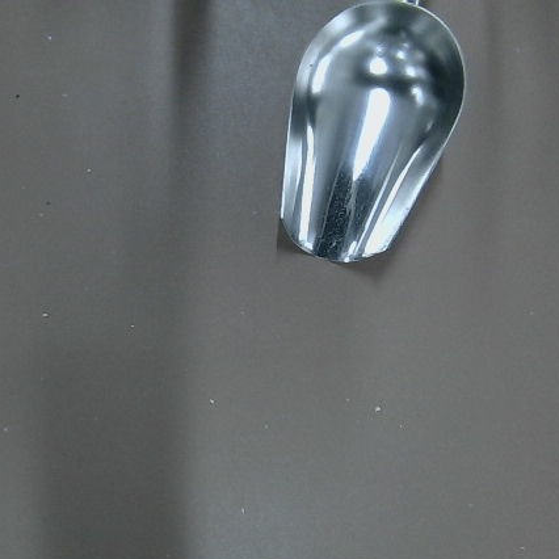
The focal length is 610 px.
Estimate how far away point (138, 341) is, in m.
0.381
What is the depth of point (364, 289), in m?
0.380
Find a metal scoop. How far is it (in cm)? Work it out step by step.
Location: (373, 125)
Edge pixels: (290, 103), (442, 154)
Span in pixels = √((442 - 290)² + (154 - 103)²) = 160 px
Real span ≈ 9.4 cm
Distance from the camera = focal length × real span / span in pixels = 610 × 9.4 / 160 = 35.8 cm
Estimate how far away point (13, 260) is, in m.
0.385
